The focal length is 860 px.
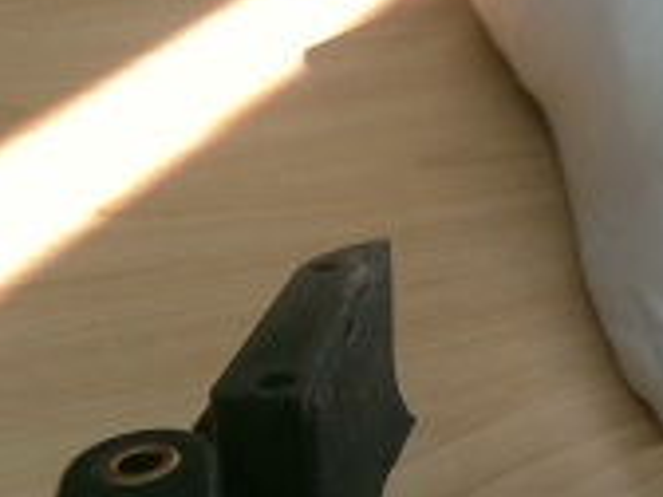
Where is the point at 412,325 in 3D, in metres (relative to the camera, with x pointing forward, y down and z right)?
(0.214, 0.019, 0.021)

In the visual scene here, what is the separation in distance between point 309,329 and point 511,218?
0.163 meters

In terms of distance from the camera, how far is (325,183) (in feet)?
0.828

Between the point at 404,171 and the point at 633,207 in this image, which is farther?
the point at 404,171

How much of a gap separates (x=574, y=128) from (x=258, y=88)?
0.104m

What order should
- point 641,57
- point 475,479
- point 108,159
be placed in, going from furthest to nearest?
point 108,159 → point 641,57 → point 475,479

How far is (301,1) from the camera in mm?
326

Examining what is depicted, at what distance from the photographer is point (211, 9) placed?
0.324 meters

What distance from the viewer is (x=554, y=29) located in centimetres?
24.7

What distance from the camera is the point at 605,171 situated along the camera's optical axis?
221mm

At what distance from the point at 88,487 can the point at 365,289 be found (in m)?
0.035

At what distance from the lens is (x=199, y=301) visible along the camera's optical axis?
0.224 meters

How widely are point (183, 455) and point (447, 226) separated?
17.3 cm

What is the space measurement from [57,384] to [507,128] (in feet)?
0.483

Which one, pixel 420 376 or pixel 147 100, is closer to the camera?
pixel 420 376

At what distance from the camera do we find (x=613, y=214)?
0.706ft

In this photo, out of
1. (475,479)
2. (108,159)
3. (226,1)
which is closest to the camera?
(475,479)

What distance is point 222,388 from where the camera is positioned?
0.249 ft

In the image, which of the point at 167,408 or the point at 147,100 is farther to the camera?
the point at 147,100

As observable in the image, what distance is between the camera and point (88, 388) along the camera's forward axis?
20.7cm

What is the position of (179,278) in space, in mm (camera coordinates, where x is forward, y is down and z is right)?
(230, 8, -37)

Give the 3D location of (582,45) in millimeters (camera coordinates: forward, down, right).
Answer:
(236, -58, 71)

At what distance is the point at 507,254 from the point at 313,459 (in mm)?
164
